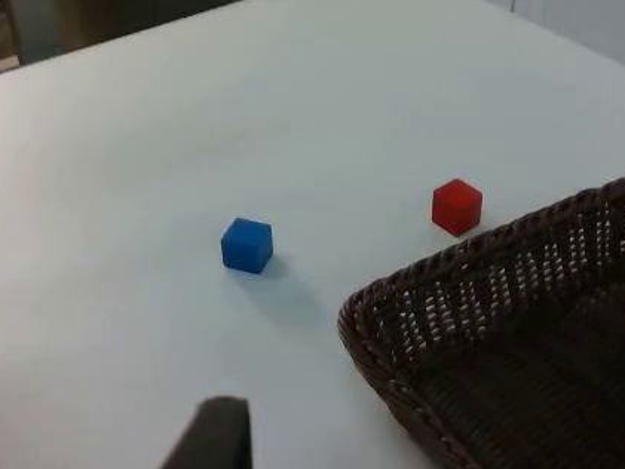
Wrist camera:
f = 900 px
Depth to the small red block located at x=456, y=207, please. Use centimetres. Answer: I'd say 69.6 cm.
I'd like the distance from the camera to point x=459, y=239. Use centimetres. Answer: I'd estimate 71.0 cm.
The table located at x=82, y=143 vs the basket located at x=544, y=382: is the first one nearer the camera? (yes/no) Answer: No.
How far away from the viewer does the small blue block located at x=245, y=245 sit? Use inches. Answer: Looks like 26.2 in.
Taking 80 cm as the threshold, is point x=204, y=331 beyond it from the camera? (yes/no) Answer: No.
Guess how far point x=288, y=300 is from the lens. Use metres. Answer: Close to 0.655 m.
